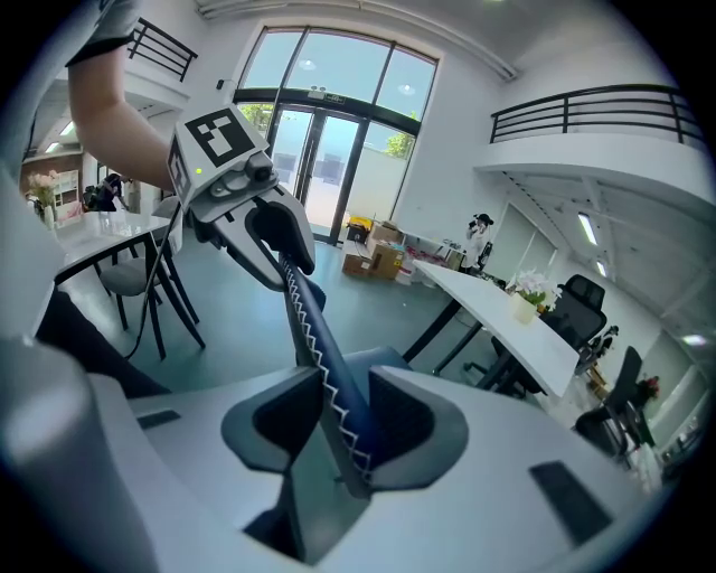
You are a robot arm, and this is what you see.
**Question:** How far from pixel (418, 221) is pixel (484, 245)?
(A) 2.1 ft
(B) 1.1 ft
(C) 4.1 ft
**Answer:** (C) 4.1 ft

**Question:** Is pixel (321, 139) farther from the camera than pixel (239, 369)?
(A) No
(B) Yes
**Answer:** (B) Yes

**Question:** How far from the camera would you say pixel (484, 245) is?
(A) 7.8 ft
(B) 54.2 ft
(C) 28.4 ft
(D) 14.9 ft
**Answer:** (A) 7.8 ft

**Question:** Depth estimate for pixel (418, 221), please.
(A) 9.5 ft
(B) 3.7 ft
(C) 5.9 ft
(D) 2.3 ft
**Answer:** (A) 9.5 ft

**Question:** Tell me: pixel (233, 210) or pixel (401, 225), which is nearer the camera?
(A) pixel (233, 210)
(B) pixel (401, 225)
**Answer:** (A) pixel (233, 210)

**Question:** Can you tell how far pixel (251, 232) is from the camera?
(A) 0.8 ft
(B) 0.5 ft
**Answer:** (B) 0.5 ft

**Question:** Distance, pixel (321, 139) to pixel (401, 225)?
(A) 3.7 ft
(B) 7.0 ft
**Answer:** (B) 7.0 ft

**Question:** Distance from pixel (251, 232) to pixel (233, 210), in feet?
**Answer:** 0.1 ft

